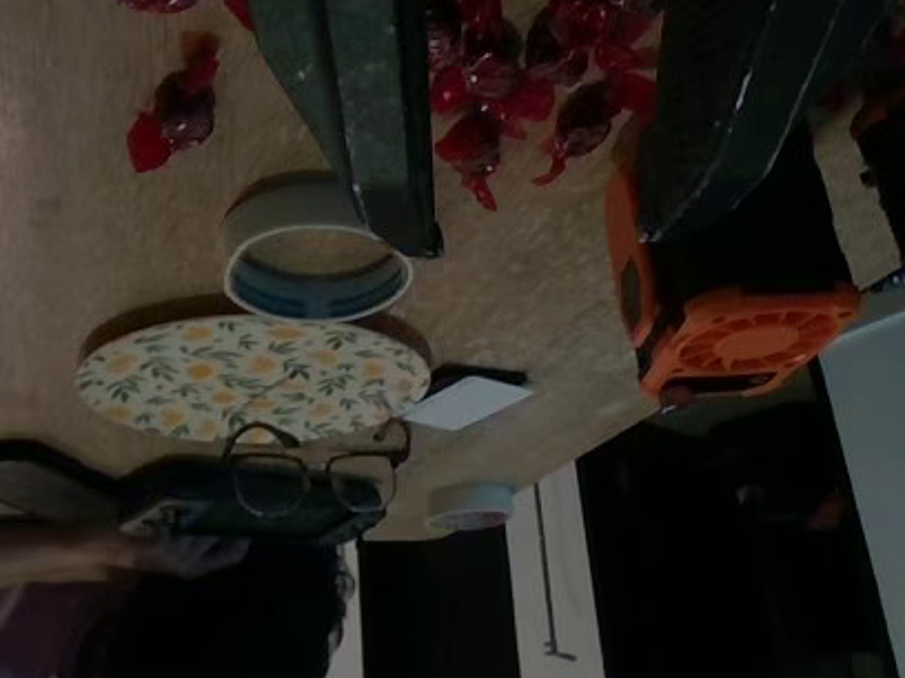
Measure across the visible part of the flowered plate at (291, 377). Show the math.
True size ≈ 18.8 cm
Opposite edges: (76, 377), (429, 377)
Size in pixels = 429 − 76 = 353 px
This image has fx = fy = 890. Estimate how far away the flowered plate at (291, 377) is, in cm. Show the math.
Depth = focal length × true size ÷ size in pixels = 890 × 18.8 ÷ 353 = 47.4 cm
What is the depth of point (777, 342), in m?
0.290
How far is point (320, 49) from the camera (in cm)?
7.1
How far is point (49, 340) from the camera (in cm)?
44.0
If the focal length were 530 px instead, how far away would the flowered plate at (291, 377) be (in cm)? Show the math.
Depth = focal length × true size ÷ size in pixels = 530 × 18.8 ÷ 353 = 28.2 cm
